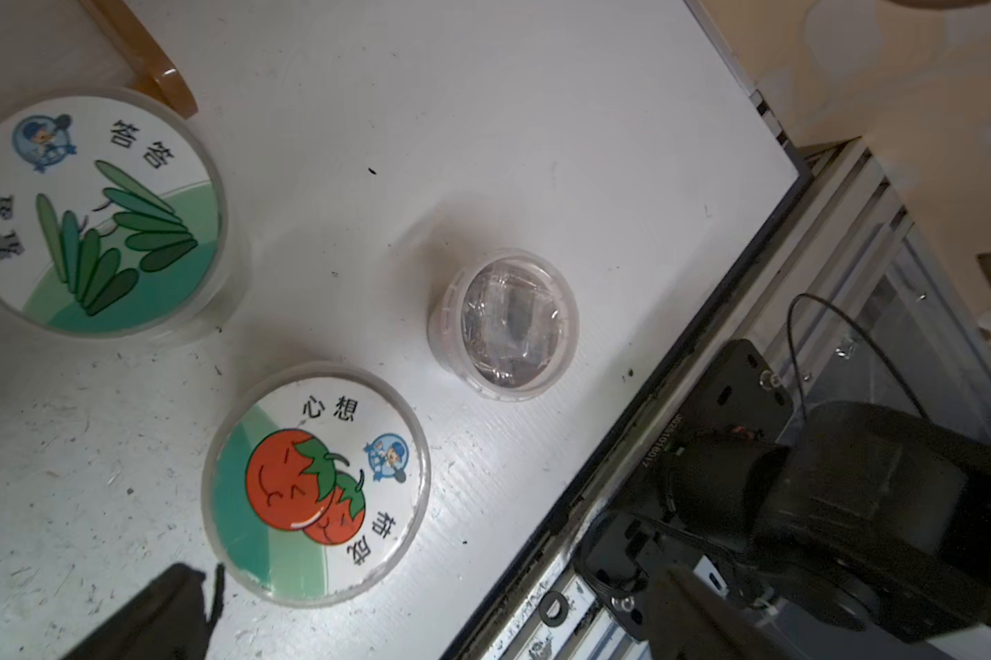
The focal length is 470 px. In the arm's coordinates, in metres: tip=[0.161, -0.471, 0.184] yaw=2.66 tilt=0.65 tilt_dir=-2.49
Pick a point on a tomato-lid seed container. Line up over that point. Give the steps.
Tomato-lid seed container: at (317, 484)
Where the gripper would land: (363, 497)
Gap right in the picture ≈ -0.016 m
Gap up in the picture ≈ 0.005 m
Picture right, in the arm's axes = (cos(yaw), sin(yaw)) = (cos(2.66), sin(2.66)) = (-0.886, 0.463)
Picture up, in the arm's axes = (-sin(yaw), cos(yaw)) = (-0.463, -0.886)
Move = gap right × picture right + gap up × picture up = -0.016 × (-0.886, 0.463) + 0.005 × (-0.463, -0.886) = (0.012, -0.012) m
Target = tip + move = (0.161, -0.471) + (0.012, -0.012) = (0.173, -0.483) m
Length of the move = √(0.012² + (-0.012)²) = 0.017 m
Lined up before the move (within 0.02 m)? 0.017 < 0.02, so yes
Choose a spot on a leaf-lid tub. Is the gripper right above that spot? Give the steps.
Leaf-lid tub: at (87, 214)
Where the gripper would land: (363, 497)
Gap right in the picture ≈ -0.093 m
Gap up in the picture ≈ 0.091 m
Picture right, in the arm's axes = (cos(yaw), sin(yaw)) = (cos(2.66), sin(2.66)) = (-0.886, 0.463)
Picture up, in the arm's axes = (-sin(yaw), cos(yaw)) = (-0.463, -0.886)
Move = gap right × picture right + gap up × picture up = -0.093 × (-0.886, 0.463) + 0.091 × (-0.463, -0.886) = (0.040, -0.124) m
Target = tip + move = (0.161, -0.471) + (0.040, -0.124) = (0.201, -0.595) m
Length of the move = √(0.040² + (-0.124)²) = 0.130 m
Lined up (within 0.02 m)? 0.130 ≥ 0.02, so no
